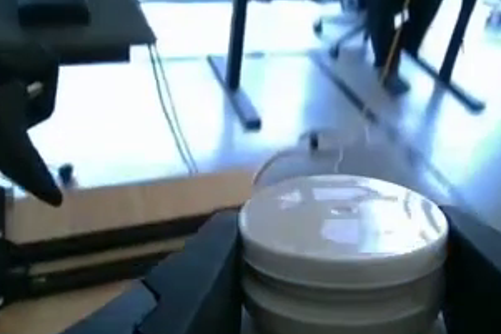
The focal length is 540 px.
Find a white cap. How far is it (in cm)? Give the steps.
Position in the image: (342, 231)
Edge pixels: (240, 231), (446, 231)
Size in pixels = 446 - 240 = 206 px
Actual size: about 3.5 cm
Distance from the camera = focal length * actual size / size in pixels = 540 * 3.5 / 206 = 9.2 cm
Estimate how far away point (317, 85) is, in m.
3.006
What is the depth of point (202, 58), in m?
3.083
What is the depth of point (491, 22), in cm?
422.8
